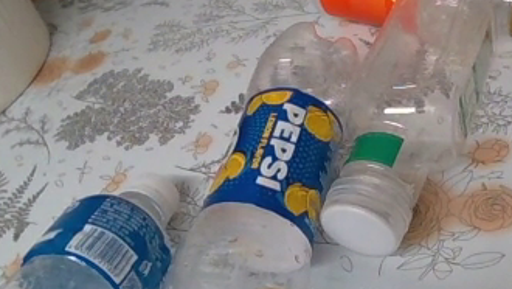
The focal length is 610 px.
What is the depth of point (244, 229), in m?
0.258
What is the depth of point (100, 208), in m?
0.296
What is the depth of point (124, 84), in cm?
47.8
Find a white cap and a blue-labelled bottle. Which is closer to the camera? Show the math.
White cap: pixel (159, 188), depth ≈ 34.5 cm
Blue-labelled bottle: pixel (238, 278), depth ≈ 24.3 cm
Comparison: 24.3 < 34.5
Answer: blue-labelled bottle
